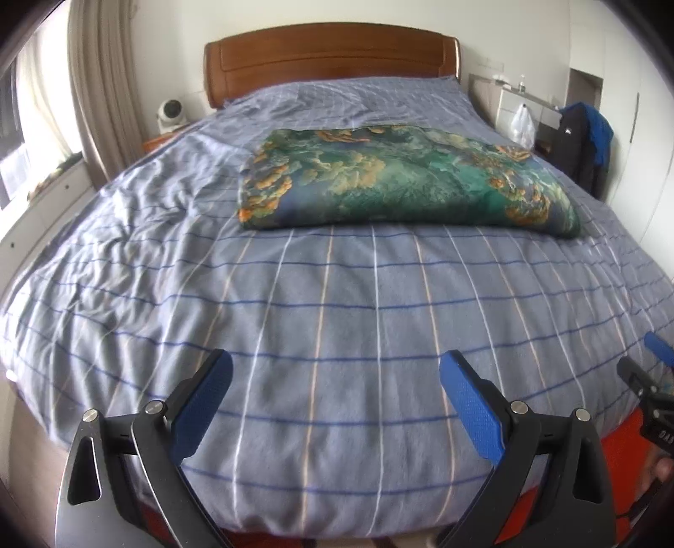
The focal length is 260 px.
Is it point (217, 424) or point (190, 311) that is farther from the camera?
point (190, 311)

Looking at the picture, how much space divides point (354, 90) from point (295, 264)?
4.663ft

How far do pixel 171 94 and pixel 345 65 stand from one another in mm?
1380

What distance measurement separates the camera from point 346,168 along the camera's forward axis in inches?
11.59

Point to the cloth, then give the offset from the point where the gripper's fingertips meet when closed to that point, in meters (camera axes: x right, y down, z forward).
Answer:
(404, 181), offset (0.082, -0.150, 0.153)

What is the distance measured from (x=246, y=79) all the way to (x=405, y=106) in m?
1.093

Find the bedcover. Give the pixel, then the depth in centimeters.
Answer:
(337, 320), 21.9 centimeters

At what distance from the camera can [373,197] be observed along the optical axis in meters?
0.283

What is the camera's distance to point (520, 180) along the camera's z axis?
303 millimetres

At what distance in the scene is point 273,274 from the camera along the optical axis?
256 mm

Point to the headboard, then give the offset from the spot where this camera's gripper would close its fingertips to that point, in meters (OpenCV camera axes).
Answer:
(329, 58), offset (-0.032, -1.479, 1.120)

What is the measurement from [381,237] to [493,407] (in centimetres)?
24.7

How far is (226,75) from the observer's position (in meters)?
1.274

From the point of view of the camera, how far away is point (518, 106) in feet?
3.683

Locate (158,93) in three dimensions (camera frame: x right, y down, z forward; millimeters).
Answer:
(-1426, -1508, 1335)

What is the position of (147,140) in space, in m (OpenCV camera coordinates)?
(-1.558, -1.164, 1.524)

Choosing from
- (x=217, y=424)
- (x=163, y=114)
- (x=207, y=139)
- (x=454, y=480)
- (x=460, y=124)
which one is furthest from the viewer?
(x=163, y=114)

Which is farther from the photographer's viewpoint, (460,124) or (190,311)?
(460,124)

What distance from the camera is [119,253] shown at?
0.950 ft

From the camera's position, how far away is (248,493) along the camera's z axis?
12.2 centimetres
